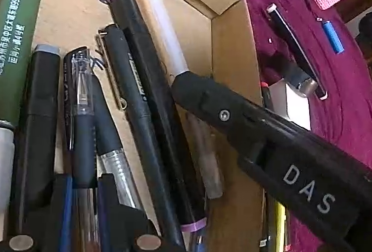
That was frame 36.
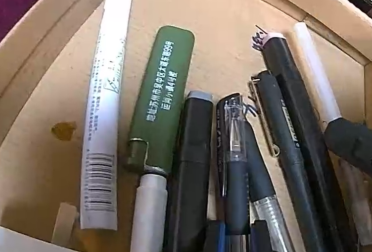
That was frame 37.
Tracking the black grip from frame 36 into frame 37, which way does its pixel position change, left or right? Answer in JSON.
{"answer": "right"}
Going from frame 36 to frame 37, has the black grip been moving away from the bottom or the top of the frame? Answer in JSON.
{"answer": "the top"}
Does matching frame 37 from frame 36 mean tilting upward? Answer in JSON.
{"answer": "yes"}
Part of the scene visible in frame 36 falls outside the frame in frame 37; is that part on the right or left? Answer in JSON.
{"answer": "right"}
